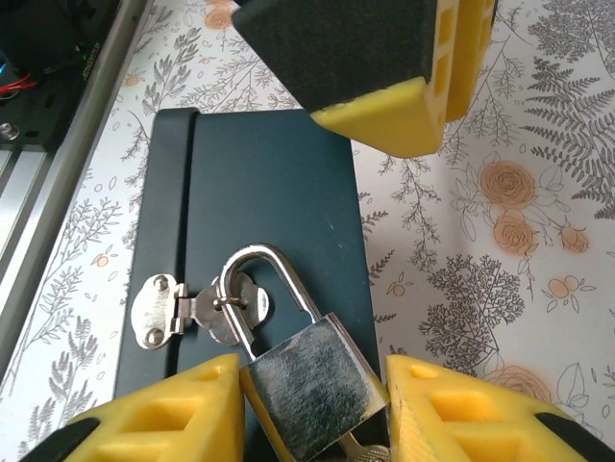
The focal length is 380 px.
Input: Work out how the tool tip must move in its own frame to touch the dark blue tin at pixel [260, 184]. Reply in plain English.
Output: I can touch the dark blue tin at pixel [260, 184] with my fingertips by moving 1.8 centimeters left, 3.0 centimeters up and 6.0 centimeters forward.
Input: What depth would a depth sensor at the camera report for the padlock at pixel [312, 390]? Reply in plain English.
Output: Along the camera's viewing axis, the padlock at pixel [312, 390] is 8.5 centimeters out.
